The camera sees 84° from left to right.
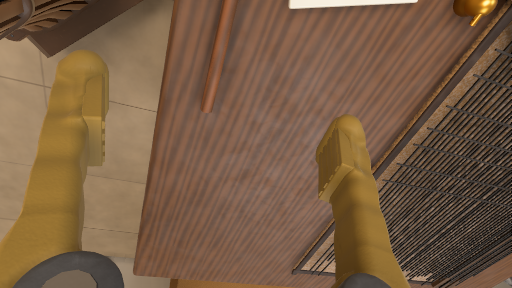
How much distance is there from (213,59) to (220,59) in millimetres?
10

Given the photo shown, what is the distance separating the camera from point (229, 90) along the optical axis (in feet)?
1.50

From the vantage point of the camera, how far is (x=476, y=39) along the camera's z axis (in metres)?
0.43

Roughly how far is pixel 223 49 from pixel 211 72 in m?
0.04

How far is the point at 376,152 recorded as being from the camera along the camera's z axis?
572 mm

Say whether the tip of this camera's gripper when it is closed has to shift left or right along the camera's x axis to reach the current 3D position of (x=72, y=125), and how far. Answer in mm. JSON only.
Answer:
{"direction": "left", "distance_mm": 40}

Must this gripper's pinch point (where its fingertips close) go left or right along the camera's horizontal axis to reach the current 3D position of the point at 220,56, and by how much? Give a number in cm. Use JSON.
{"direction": "left", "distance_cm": 3.6}

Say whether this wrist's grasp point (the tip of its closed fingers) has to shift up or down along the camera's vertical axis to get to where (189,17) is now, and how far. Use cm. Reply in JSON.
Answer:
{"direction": "up", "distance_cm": 15.6}

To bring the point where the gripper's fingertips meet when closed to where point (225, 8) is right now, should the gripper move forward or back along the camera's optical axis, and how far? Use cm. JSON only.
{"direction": "forward", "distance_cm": 22.8}

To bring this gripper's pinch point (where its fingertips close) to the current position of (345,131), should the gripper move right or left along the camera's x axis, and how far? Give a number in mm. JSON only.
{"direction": "right", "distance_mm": 55}

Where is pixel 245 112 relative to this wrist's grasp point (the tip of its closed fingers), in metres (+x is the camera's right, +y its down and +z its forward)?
(-0.004, -0.038, 0.351)

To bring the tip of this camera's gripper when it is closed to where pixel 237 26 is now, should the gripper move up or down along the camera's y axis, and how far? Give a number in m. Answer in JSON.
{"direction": "up", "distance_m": 0.149}

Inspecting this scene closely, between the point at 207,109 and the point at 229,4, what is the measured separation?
160mm

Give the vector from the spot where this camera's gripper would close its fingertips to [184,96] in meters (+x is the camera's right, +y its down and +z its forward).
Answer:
(-0.102, -0.061, 0.322)

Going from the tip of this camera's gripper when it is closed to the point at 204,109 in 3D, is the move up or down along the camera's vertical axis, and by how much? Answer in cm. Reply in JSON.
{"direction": "up", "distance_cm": 4.0}

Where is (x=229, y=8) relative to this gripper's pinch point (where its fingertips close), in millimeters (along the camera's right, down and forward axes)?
(-20, -158, 227)

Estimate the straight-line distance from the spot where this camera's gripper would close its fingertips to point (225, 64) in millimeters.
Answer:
314

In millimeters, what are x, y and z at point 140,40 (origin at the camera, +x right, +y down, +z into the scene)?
(-454, -407, 1109)

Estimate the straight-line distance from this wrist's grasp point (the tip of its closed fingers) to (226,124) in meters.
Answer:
0.37

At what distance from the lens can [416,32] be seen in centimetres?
42.2
